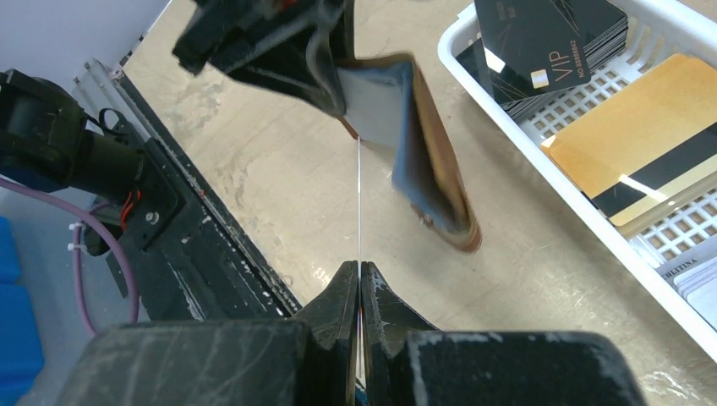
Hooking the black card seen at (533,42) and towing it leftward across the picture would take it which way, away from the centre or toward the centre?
toward the centre
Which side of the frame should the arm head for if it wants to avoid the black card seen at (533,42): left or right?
left
